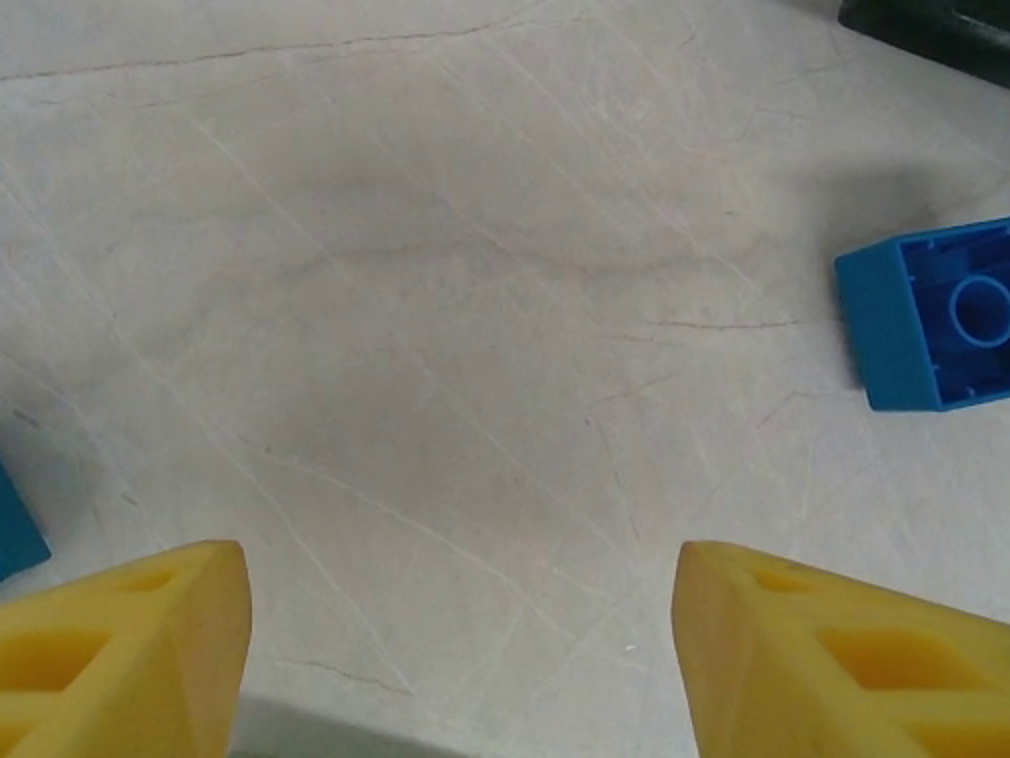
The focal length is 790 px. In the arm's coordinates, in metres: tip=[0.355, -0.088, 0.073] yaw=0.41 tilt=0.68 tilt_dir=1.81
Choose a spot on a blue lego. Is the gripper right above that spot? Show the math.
Blue lego: pixel (959, 315)
Spot straight below the gripper: (421, 539)
Offset right in the picture ≈ 0.101 m
Offset up in the picture ≈ 0.040 m
Picture right, in the arm's axes = (cos(yaw), sin(yaw)) = (cos(0.41), sin(0.41)) = (0.917, 0.399)
Picture up, in the arm's axes = (-sin(yaw), cos(yaw)) = (-0.399, 0.917)
Move = offset right × picture right + offset up × picture up = 0.101 × (0.917, 0.399) + 0.040 × (-0.399, 0.917) = (0.077, 0.077) m
New position = tip + move = (0.355, -0.088) + (0.077, 0.077) = (0.432, -0.011) m
Distance to move = √(0.077² + 0.077²) = 0.109 m
Lined up (within 0.02 m)? 0.109 ≥ 0.02, so no
